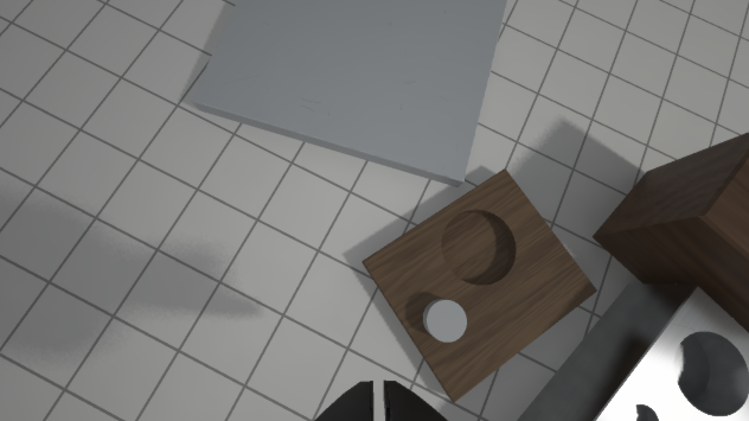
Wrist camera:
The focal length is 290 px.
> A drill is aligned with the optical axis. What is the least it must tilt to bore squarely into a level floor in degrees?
About 15°.
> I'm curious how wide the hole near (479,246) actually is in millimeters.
About 40 mm.
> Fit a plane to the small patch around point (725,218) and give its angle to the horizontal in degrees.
About 0°.
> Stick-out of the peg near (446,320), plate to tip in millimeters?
About 8 mm.
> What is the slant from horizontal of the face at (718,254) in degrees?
About 90°.
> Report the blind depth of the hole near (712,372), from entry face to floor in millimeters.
About 14 mm.
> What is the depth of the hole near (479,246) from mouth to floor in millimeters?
About 7 mm.
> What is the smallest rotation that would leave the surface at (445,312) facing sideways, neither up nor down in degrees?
About 90°.
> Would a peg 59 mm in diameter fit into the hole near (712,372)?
No.
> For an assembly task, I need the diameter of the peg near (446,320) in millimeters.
About 19 mm.
